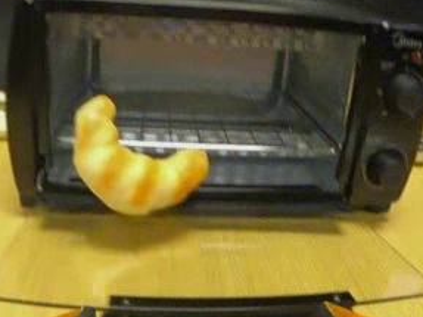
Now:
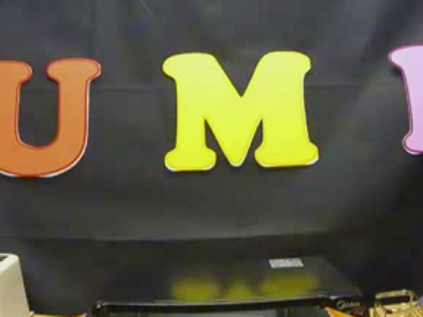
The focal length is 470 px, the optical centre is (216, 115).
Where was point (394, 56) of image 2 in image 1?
out of view
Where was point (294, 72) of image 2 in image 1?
out of view
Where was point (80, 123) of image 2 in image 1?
out of view
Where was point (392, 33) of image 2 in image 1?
out of view
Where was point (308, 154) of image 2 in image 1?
out of view
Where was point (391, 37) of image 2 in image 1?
out of view
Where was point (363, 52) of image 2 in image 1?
out of view
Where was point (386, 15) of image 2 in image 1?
out of view
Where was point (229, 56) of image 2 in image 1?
out of view
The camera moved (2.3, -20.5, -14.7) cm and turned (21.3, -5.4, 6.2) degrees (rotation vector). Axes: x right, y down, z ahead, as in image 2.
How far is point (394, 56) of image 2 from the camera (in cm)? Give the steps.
Match in image 1: out of view, so can't triangulate
Depth ≈ 103.2 cm
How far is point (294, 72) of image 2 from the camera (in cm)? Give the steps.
Match in image 1: out of view, so can't triangulate
Depth ≈ 102.1 cm
